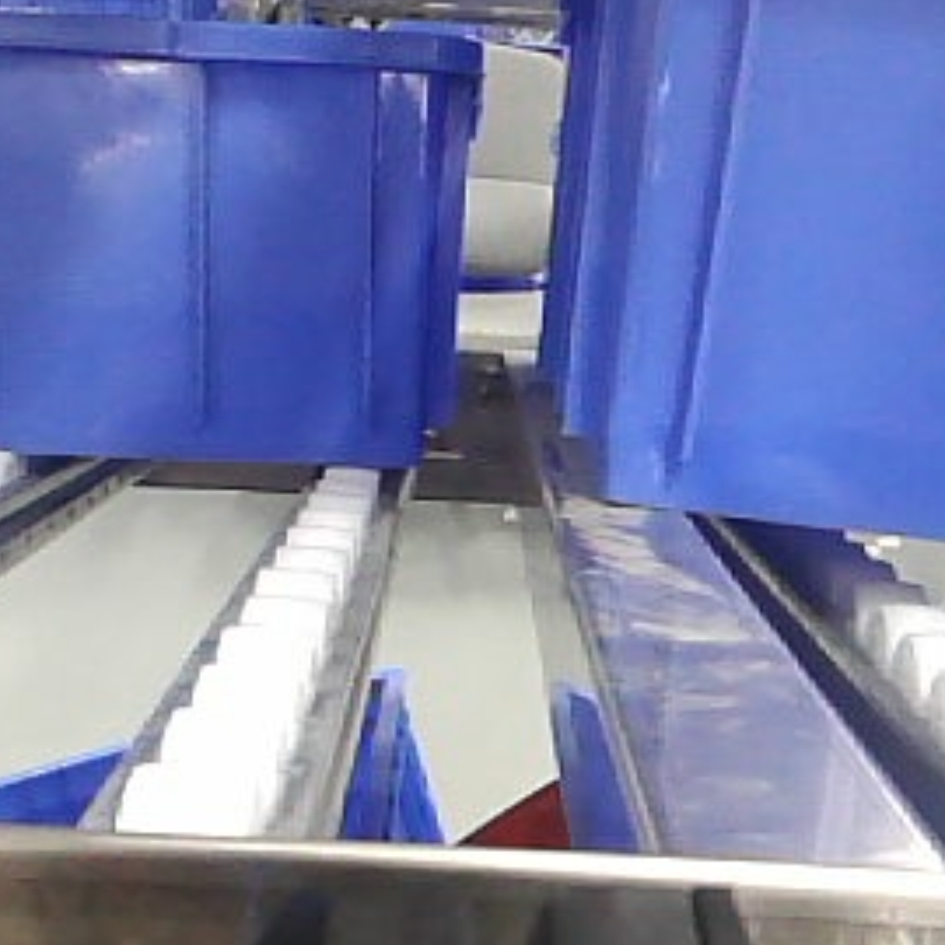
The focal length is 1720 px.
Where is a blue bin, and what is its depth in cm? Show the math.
Pixel: (29, 232)
Opposite edges: (4, 446), (22, 16)
Size in pixels = sqrt((22 - 4)^2 + (446 - 16)^2) = 430 px
Real size: about 16.6 cm
Distance = focal length * real size / size in pixels = 1720 * 16.6 / 430 = 66.4 cm
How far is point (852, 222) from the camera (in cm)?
47.4
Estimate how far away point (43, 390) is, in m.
0.69
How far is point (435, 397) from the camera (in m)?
0.73
